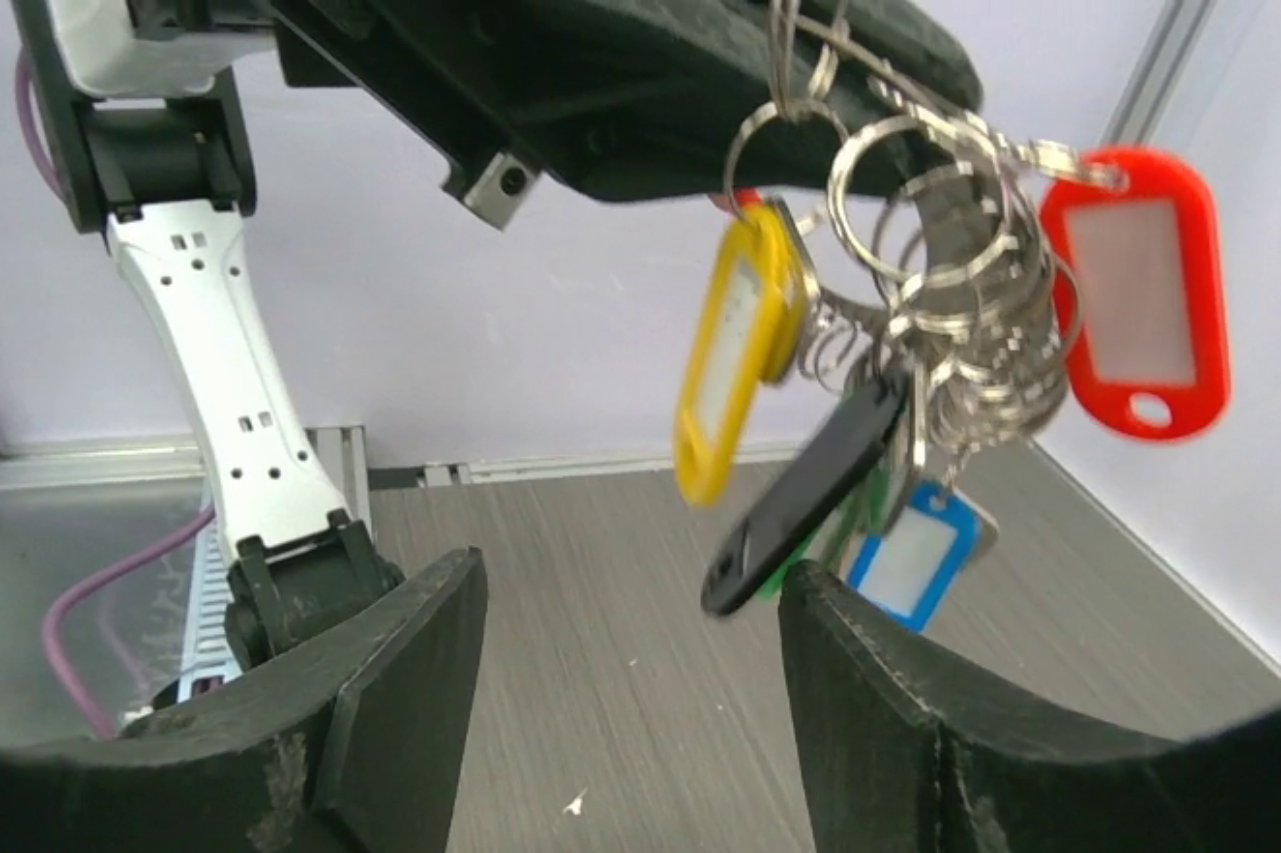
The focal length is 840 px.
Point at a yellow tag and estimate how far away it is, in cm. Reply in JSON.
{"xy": [755, 308], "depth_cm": 11.6}
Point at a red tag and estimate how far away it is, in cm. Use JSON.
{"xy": [1131, 236], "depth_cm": 11.1}
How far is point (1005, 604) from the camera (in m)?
0.717
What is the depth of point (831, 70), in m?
0.111
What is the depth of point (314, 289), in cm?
67.9
